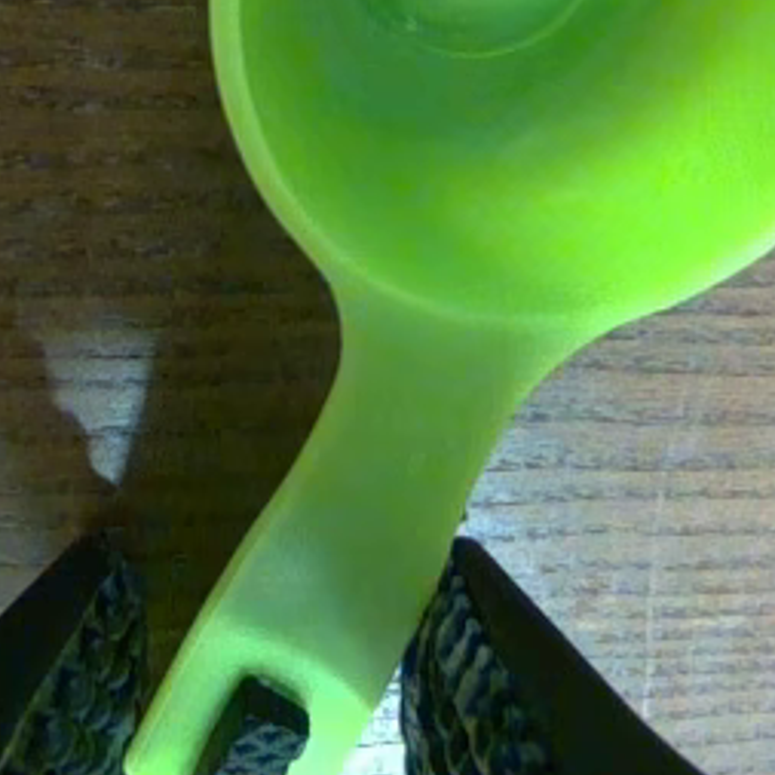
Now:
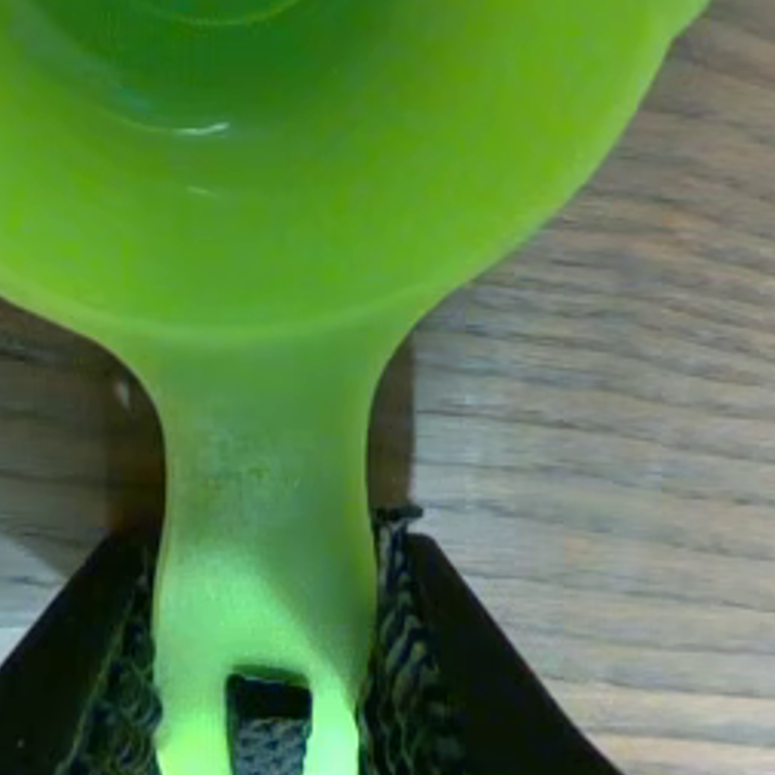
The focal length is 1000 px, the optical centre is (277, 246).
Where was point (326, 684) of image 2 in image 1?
moved
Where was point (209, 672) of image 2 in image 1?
moved
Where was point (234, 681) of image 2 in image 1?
moved
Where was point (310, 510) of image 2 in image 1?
moved
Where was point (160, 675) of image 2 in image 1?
moved
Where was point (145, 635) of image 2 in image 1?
on the gripper
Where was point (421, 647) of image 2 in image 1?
on the gripper
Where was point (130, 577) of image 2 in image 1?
on the gripper
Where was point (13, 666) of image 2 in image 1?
on the gripper
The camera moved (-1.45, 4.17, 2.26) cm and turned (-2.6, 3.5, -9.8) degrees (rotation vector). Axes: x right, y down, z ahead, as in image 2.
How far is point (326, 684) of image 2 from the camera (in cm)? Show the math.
Match in image 1: it moved, so can't triangulate
Estimated depth ≈ 8.5 cm
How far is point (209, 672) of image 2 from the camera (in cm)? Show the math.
Match in image 1: it moved, so can't triangulate
Estimated depth ≈ 8.4 cm
